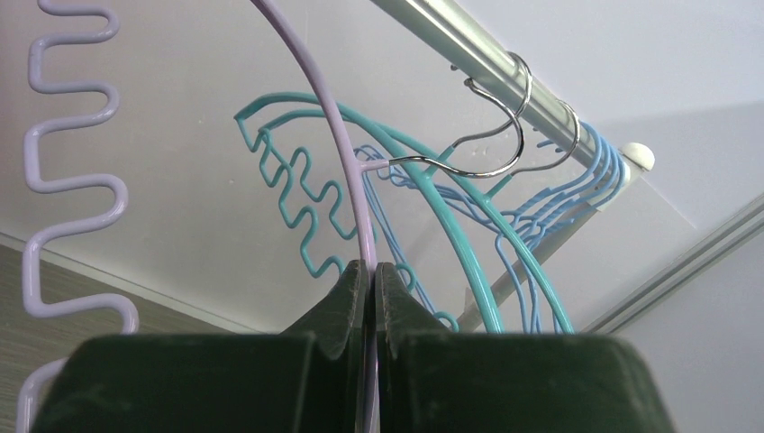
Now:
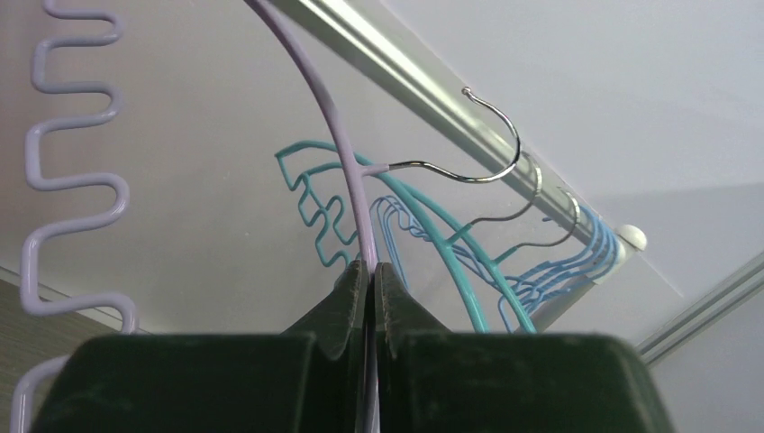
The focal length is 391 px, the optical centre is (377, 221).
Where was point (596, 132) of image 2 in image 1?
[603, 49]
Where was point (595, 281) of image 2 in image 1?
[599, 208]
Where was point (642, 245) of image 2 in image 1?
[649, 165]
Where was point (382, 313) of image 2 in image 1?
on the gripper
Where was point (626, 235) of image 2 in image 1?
[631, 154]
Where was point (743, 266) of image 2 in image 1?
[763, 192]
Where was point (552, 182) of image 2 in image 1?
[546, 92]
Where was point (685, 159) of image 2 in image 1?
[703, 74]
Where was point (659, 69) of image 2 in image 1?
out of view
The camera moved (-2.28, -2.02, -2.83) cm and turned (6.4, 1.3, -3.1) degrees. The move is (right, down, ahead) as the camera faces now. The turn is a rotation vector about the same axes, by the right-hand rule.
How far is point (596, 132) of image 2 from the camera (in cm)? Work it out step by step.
In image 1: (603, 49)
Lens distortion: small
Corrected for the turn = (603, 49) rotated by (-6.4, -1.3, 3.1) degrees = (590, 112)
Shift in y = 112 - 132 = -20 px
Pixels from centre = 112 - 221 = -109 px
Depth = (focal length * move down - pixels from centre * move ahead) / shift = (391 * (-2.02) - (-109) * (-2.83)) / (-20) = (-789.82 - 308.47) / (-20) = -1098.29 / (-20) = 54.9 cm
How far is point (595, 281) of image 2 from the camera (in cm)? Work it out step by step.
In image 1: (599, 208)
Lens distortion: small
Corrected for the turn = (599, 208) rotated by (-6.4, -1.3, 3.1) degrees = (588, 263)
Shift in y = 263 - 281 = -18 px
Pixels from centre = 263 - 221 = 42 px
Depth = (focal length * move down - pixels from centre * move ahead) / shift = (391 * (-2.02) - 42 * (-2.83)) / (-18) = (-789.82 - (-118.86)) / (-18) = -670.96 / (-18) = 37.3 cm
